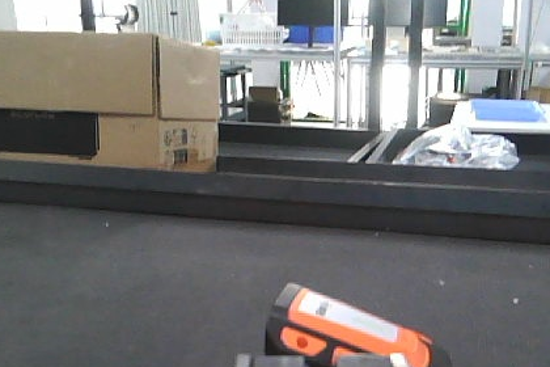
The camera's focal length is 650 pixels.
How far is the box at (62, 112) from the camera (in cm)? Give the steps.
Physical size ≈ 21.8 cm
Edges: (61, 161), (65, 33)
Size in the image = √((65 - 61)² + (161 - 33)²) = 128 px
Distance = focal length · physical size / size in the image = 650 · 21.8 / 128 = 110.7 cm
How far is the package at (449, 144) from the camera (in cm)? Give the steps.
Physical size ≈ 27.7 cm
Edges: (410, 143), (514, 148)
Size in the image = √((514 - 410)² + (148 - 143)²) = 104 px
Distance = focal length · physical size / size in the image = 650 · 27.7 / 104 = 173.1 cm
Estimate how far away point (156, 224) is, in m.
1.059
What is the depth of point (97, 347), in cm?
68.0
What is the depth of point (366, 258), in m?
0.911
